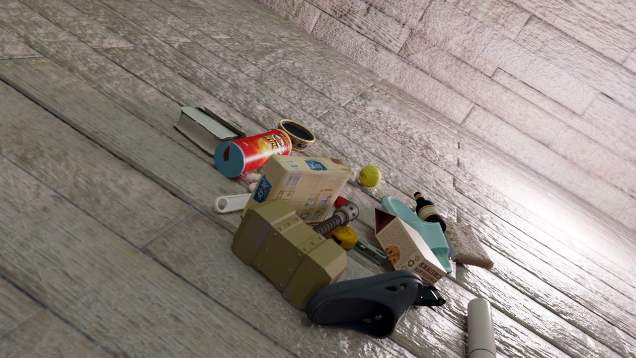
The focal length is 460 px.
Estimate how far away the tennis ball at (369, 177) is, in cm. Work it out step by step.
Edge pixels: (358, 176), (381, 176)
Actual size across the view ≈ 6.7 cm
Size in the image = 381 - 358 = 23 px
Distance = focal length * actual size / size in the image = 460 * 6.7 / 23 = 134.0 cm
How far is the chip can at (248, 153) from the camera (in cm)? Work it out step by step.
Edge pixels: (214, 162), (291, 142)
Actual size across the view ≈ 19.2 cm
Size in the image = sqrt((291 - 214)^2 + (162 - 142)^2) = 80 px
Distance = focal length * actual size / size in the image = 460 * 19.2 / 80 = 110.4 cm
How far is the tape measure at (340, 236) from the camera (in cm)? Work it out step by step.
Edge pixels: (332, 230), (354, 245)
Actual size across the view ≈ 6.0 cm
Size in the image = sqrt((354 - 332)^2 + (245 - 230)^2) = 27 px
Distance = focal length * actual size / size in the image = 460 * 6.0 / 27 = 102.2 cm
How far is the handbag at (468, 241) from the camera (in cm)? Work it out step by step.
Edge pixels: (445, 219), (492, 267)
Actual size across the view ≈ 19.2 cm
Size in the image = sqrt((492 - 445)^2 + (267 - 219)^2) = 67 px
Distance = focal length * actual size / size in the image = 460 * 19.2 / 67 = 131.8 cm
